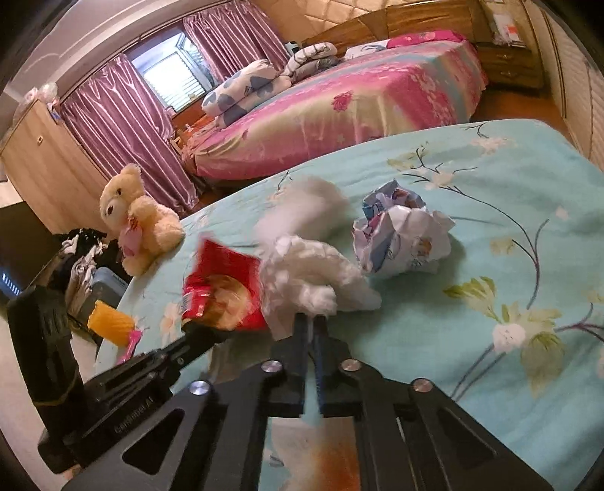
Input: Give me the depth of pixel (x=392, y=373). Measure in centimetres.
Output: 9.6 centimetres
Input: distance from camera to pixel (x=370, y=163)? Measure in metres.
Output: 0.226 metres
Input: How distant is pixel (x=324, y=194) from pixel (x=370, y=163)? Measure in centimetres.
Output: 8.5 centimetres
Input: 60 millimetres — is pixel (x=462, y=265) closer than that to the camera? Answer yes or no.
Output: no
